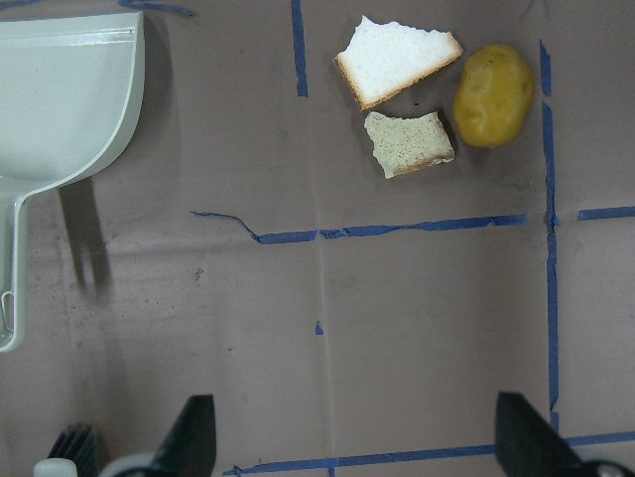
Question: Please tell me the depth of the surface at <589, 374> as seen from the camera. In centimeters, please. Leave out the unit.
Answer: 48.1

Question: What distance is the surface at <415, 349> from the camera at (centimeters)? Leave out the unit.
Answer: 47.5

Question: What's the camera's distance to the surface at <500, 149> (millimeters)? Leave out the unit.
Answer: 455

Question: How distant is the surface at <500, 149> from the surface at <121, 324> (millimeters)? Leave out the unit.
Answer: 417

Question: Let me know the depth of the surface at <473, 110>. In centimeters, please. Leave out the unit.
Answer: 41.2

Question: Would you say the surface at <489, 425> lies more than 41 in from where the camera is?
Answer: nope

